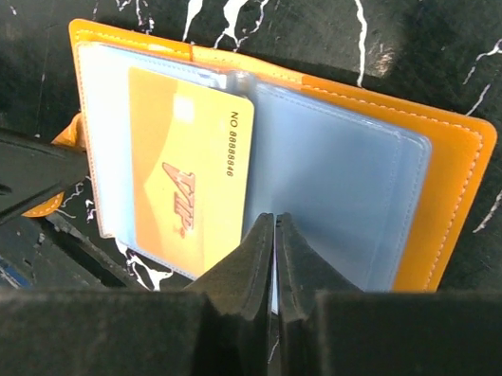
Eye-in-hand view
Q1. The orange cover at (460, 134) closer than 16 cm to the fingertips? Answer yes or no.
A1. Yes

